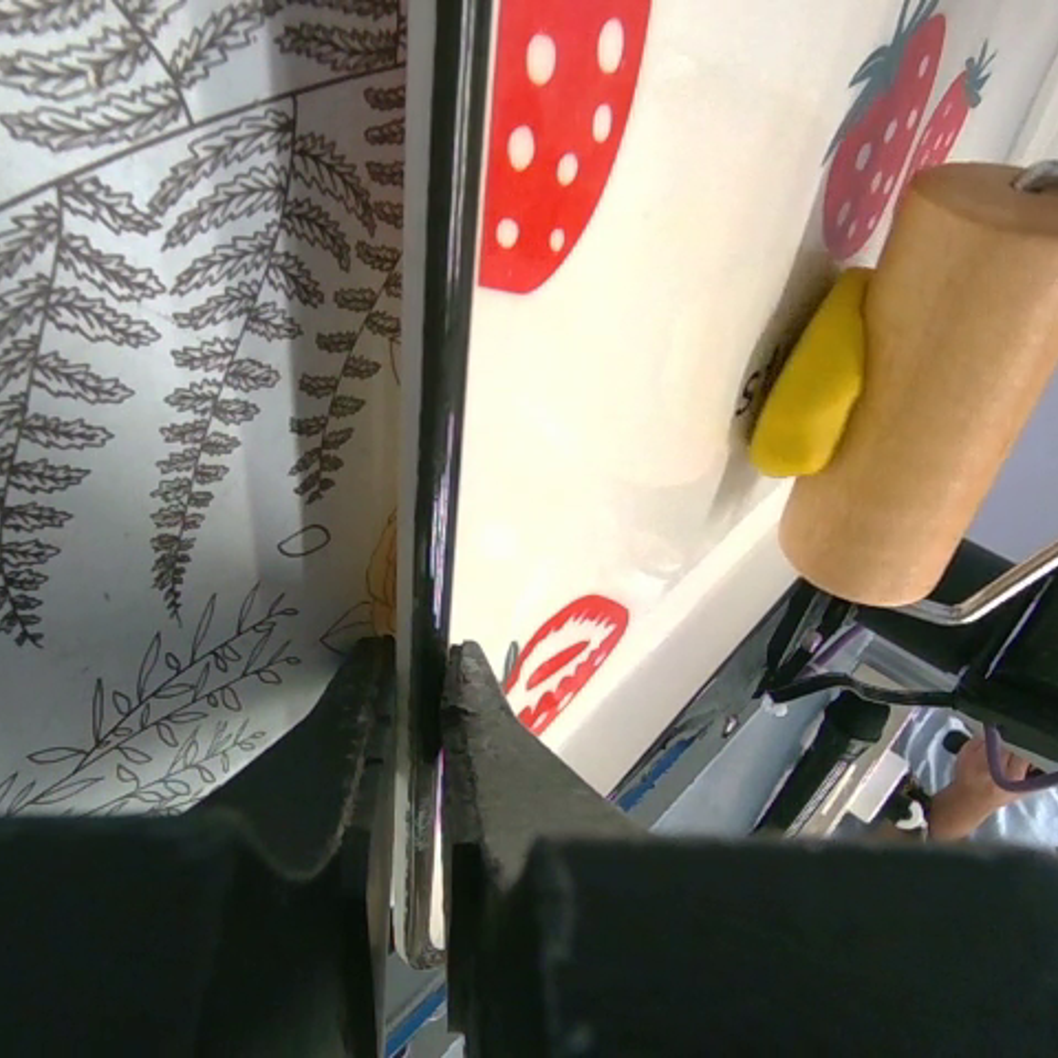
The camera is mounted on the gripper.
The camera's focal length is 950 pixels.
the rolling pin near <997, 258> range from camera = 179 millimetres
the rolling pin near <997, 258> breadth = 36 millimetres
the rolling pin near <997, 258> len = 104 millimetres
